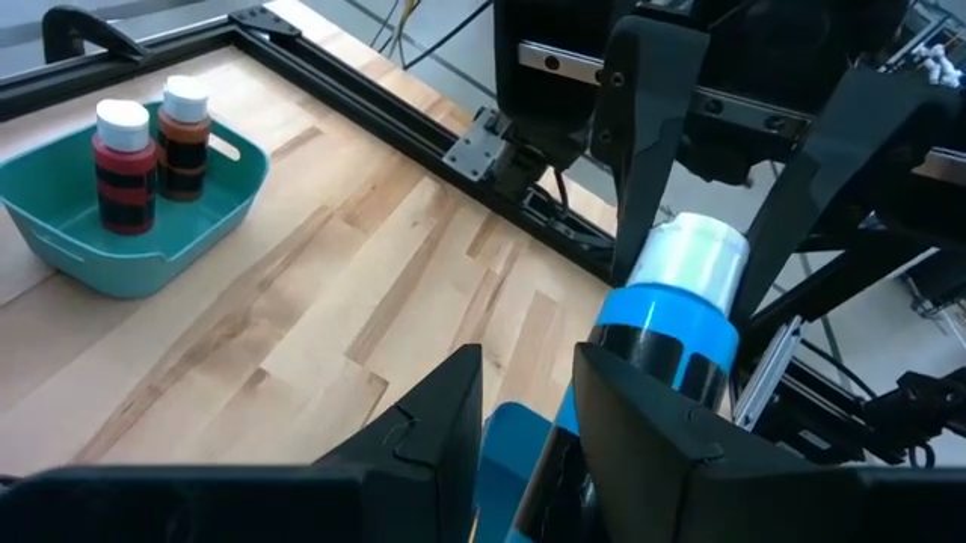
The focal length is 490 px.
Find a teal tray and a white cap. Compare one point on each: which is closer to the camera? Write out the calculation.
Teal tray: at (126, 264), depth ≈ 29.9 cm
White cap: at (692, 258), depth ≈ 11.6 cm
Compare the depths: 11.6 < 29.9
Closer to the camera: white cap
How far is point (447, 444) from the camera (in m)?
0.063
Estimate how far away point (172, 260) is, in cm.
32.4
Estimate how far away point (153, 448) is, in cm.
28.9
